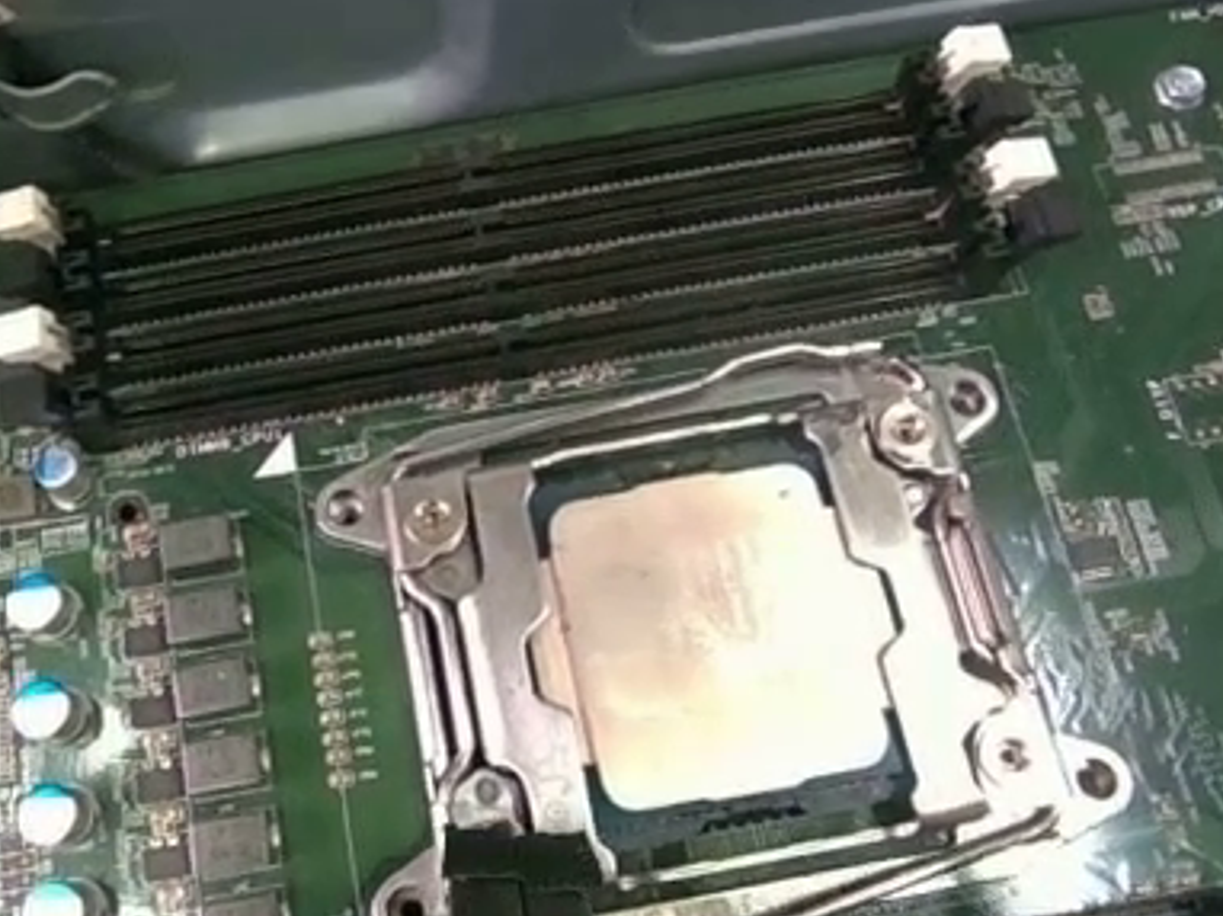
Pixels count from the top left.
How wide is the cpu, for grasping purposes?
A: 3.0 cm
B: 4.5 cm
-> B
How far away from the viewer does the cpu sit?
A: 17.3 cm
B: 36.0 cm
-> A
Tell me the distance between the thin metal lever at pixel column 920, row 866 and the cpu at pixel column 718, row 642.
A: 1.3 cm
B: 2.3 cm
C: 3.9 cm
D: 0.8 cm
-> C
